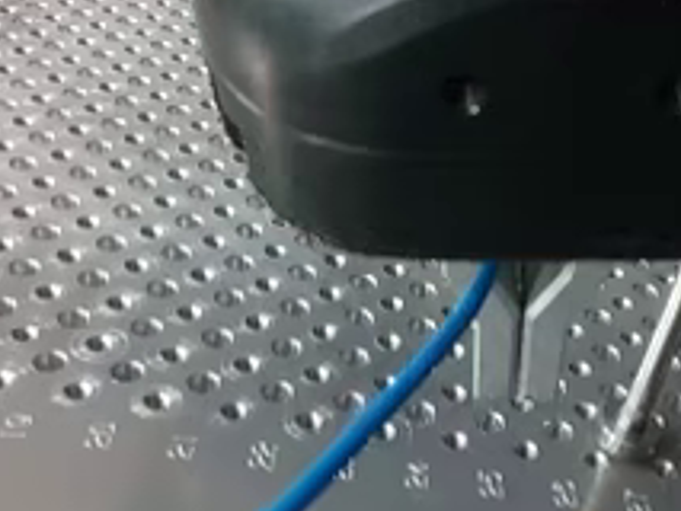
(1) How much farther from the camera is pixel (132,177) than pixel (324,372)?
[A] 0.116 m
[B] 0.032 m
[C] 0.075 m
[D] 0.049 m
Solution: [C] 0.075 m
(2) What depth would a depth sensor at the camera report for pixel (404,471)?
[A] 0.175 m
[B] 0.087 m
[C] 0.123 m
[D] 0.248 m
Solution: [D] 0.248 m
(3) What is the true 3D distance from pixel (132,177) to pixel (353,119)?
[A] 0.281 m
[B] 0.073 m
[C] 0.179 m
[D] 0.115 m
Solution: [A] 0.281 m
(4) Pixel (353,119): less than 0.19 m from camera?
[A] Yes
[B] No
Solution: [A] Yes
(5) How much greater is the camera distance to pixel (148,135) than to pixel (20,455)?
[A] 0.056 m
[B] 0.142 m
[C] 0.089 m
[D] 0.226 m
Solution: [B] 0.142 m
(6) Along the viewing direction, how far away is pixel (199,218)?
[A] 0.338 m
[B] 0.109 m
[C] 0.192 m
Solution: [A] 0.338 m
